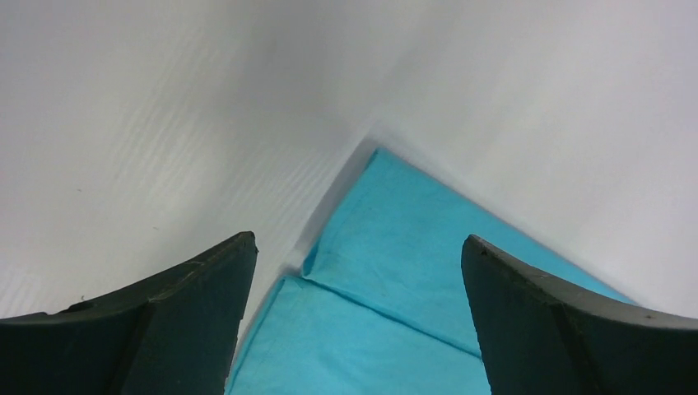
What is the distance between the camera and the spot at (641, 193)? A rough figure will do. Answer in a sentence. The depth of the spot at (641, 193) is 11 inches.
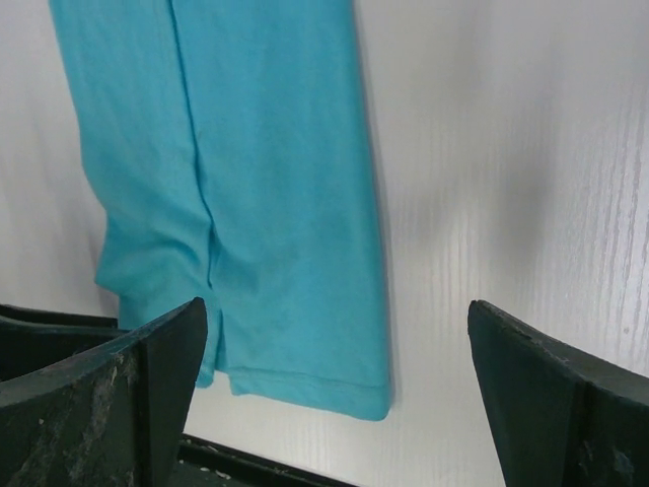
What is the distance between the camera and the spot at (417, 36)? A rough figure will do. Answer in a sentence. The depth of the spot at (417, 36) is 8 inches.
